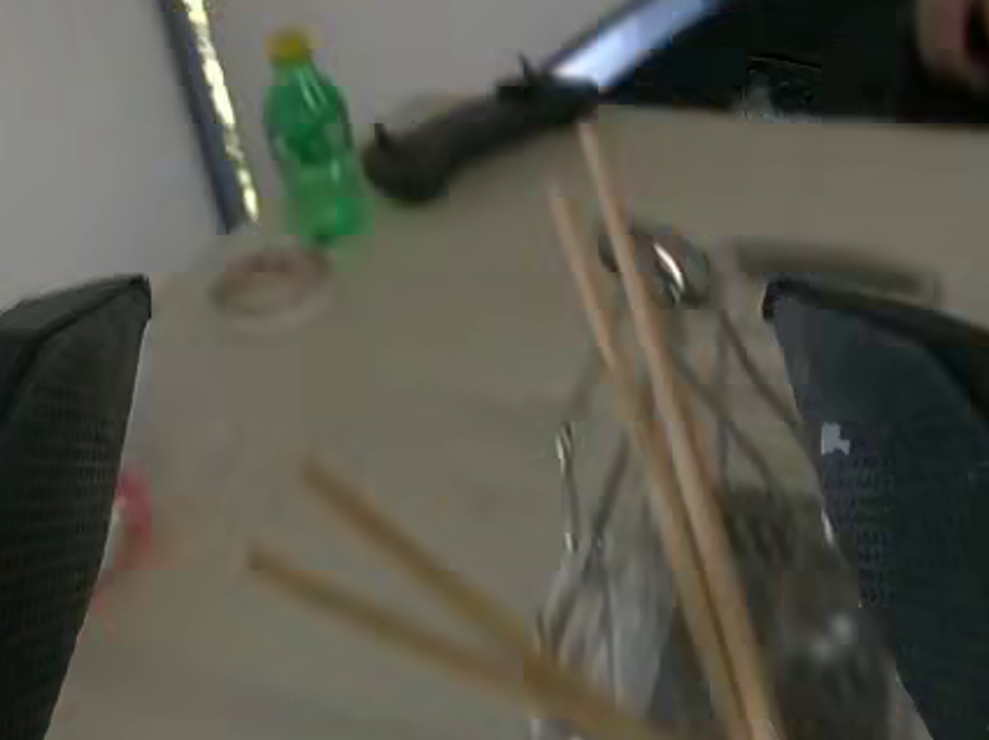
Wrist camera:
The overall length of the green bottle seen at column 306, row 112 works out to 0.16 metres.
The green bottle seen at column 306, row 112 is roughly 0.06 metres across.
